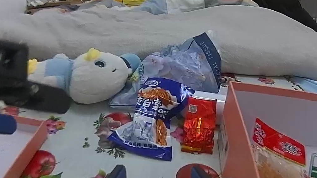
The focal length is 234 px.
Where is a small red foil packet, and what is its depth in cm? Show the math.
Pixel: (199, 129)
Endpoints: (183, 124), (215, 127)
Size in the image = √((215 - 183)² + (127 - 124)²) = 32 px
Real size ≈ 5.6 cm
Depth = focal length · real size / size in the image = 234 · 5.6 / 32 = 40.9 cm
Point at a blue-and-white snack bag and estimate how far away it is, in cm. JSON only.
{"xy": [151, 121], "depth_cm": 40.1}
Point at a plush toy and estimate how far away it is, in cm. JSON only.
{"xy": [92, 74], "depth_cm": 42.8}
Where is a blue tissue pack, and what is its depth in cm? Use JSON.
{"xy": [186, 64], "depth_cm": 47.3}
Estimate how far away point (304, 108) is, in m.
0.35
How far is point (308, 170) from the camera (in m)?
0.32
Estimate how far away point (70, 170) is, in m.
0.33
